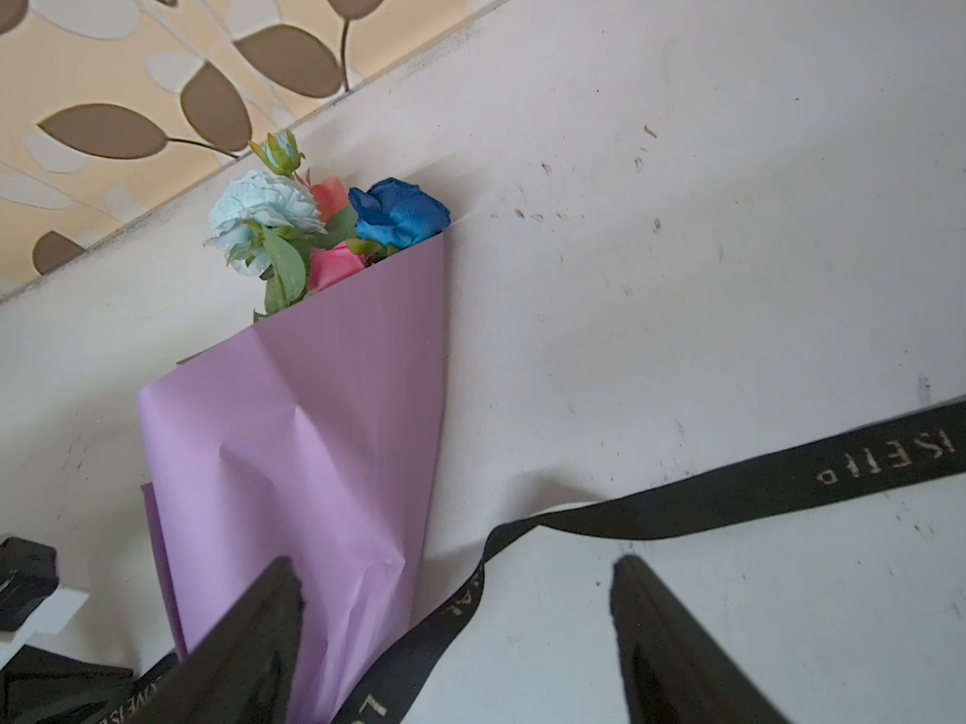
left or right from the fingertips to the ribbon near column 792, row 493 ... right
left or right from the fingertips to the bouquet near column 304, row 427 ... left
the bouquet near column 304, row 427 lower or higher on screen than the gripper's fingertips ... higher
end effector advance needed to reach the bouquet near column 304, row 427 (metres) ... 0.127
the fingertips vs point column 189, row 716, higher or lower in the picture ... higher
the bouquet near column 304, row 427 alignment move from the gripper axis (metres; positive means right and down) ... [-0.074, 0.068]
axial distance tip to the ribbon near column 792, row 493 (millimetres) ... 94
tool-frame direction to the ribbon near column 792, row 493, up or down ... down
